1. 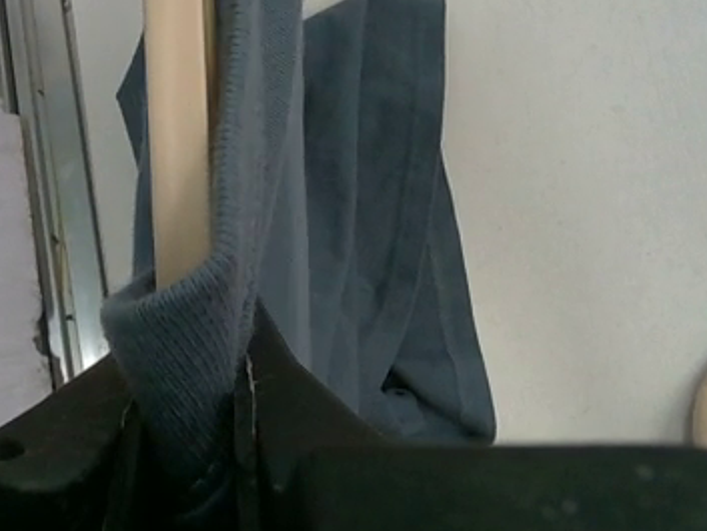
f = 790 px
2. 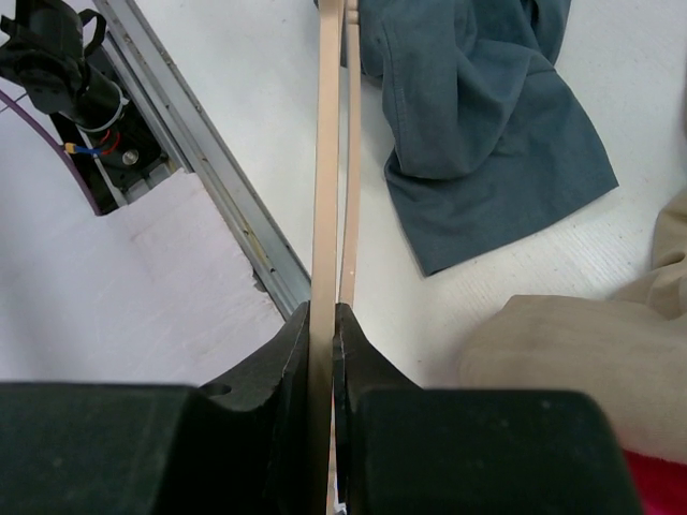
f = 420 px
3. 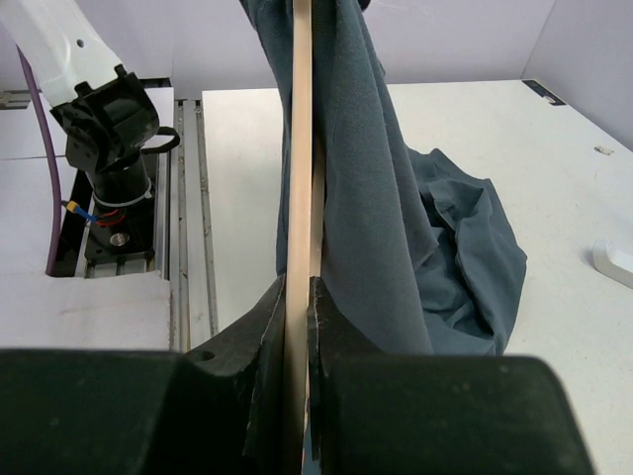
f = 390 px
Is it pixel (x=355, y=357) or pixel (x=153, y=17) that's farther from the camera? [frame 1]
My answer is pixel (x=355, y=357).
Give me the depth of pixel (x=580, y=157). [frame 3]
I'd estimate 62.8 cm.
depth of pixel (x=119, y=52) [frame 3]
Pixel (x=119, y=52) sits about 64.3 cm away.
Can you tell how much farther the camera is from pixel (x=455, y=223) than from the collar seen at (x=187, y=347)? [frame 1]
Around 43.3 cm deeper.
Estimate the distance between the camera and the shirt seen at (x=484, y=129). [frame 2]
The depth is 34.8 cm.
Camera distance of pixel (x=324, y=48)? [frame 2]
It's about 13.8 cm away.
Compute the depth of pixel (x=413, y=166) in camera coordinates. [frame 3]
It's 55.5 cm away.
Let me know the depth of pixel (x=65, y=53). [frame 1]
Somewhere near 51.5 cm.
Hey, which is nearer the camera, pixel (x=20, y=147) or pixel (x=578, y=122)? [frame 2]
Going with pixel (x=578, y=122).
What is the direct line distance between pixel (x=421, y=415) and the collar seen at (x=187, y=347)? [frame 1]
roughly 42.2 cm
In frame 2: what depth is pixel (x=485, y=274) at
37.9 cm or so.
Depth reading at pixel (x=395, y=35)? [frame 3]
Around 72.9 cm.
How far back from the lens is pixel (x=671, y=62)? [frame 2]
Close to 38.3 cm.
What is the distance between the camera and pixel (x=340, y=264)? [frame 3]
I'd say 18.4 cm.
